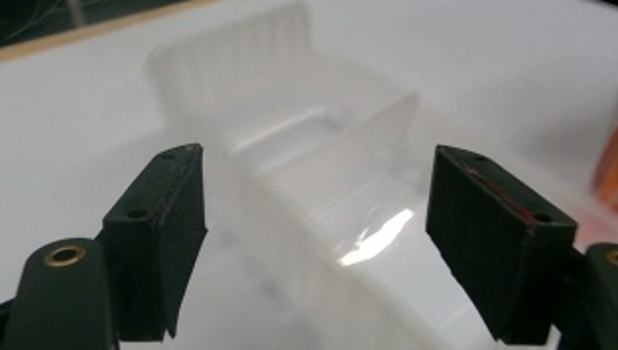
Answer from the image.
<question>How much extra depth does pixel (x=203, y=95) have over pixel (x=128, y=297)? (Unit: centimeters)</question>
<answer>Approx. 19.8 cm.</answer>
<question>Give me the depth of the container @ (x=321, y=172). (Unit: centimeters)</question>
<answer>Approx. 25.4 cm.</answer>
<question>distance from camera to pixel (x=56, y=65)? (Unit: centimeters)</question>
<answer>Approx. 36.9 cm.</answer>
<question>Estimate the camera's range to pixel (x=327, y=309). (Unit: centimeters)</question>
<answer>Approx. 18.7 cm.</answer>
<question>Quick one: depth of pixel (x=99, y=319)? (Unit: centimeters)</question>
<answer>Approx. 5.2 cm.</answer>
<question>is pixel (x=544, y=272) closer than 10 cm to the camera
True or false?</question>
<answer>True.</answer>
<question>Checking: how far is pixel (x=441, y=217) from my camera right now? (Unit: centimeters)</question>
<answer>Approx. 9.9 cm.</answer>
